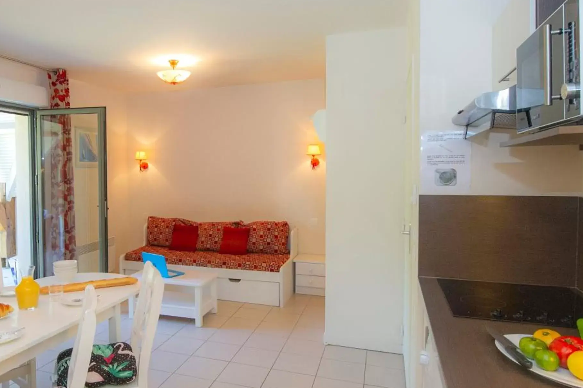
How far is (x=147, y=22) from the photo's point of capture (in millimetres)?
2975

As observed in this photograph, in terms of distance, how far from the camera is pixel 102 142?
3962 millimetres

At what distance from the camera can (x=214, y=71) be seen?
14.9ft

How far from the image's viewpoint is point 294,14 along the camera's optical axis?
2966 millimetres

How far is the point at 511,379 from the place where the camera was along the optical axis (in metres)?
1.14

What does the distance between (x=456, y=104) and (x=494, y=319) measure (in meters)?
0.99

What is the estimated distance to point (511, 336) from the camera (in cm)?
138

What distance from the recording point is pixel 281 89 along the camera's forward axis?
5.24 metres

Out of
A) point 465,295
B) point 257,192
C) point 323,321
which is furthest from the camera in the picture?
point 257,192

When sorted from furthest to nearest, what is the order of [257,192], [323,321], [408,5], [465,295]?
1. [257,192]
2. [323,321]
3. [408,5]
4. [465,295]

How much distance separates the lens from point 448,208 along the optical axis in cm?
207

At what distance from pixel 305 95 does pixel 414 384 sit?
145 inches

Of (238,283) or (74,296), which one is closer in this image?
(74,296)

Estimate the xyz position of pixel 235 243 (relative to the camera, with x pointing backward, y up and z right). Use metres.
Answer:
(-4.93, -0.58, -0.68)

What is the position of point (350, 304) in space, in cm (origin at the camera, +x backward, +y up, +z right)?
(-340, -87, 45)

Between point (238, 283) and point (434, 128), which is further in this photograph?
point (238, 283)

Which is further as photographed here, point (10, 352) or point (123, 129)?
point (123, 129)

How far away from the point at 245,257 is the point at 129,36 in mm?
2557

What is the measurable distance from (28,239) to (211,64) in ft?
9.03

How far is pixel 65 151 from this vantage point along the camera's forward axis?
4.25 meters

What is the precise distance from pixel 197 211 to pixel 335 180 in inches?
108

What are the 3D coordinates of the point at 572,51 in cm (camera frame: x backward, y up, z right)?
(-108, 34, 66)

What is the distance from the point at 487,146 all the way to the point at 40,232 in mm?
4269
